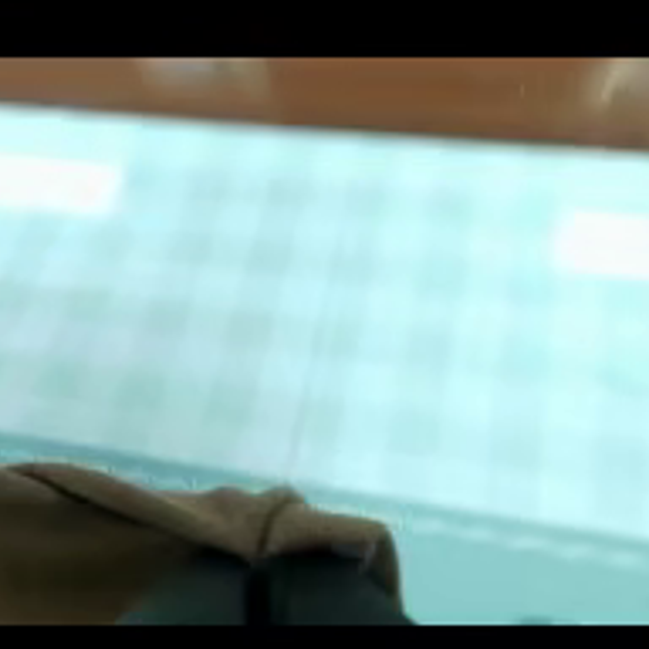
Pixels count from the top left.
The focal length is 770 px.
Seen from the camera, which is farther off, the surface at [549, 339] or the surface at [353, 96]?
Options: the surface at [353, 96] | the surface at [549, 339]
=> the surface at [353, 96]
Let me know how far beyond the surface at [387, 488] the surface at [21, 204] sits along the viewing direction.
Options: 4.9 cm | 17.3 cm | 9.2 cm
=> 17.3 cm
farther from camera: the surface at [275, 140] or the surface at [623, 566]?
Options: the surface at [275, 140] | the surface at [623, 566]
=> the surface at [275, 140]
The surface at [21, 204] to the surface at [353, 96], how far?
Options: 106.2 cm | 62.1 cm | 36.3 cm | 21.2 cm
=> 36.3 cm
If I'm looking through this camera, how far away is the surface at [599, 153]?
Options: 78.6 cm | 36.2 cm
=> 78.6 cm
How far does the surface at [549, 339] sit from the surface at [623, 566]?
Options: 19.8 cm | 32.6 cm | 12.0 cm | 7.3 cm
=> 19.8 cm
So how far is the surface at [387, 488] from the surface at [275, 140]?
Options: 39.4 cm | 55.2 cm | 20.0 cm | 28.1 cm
=> 39.4 cm
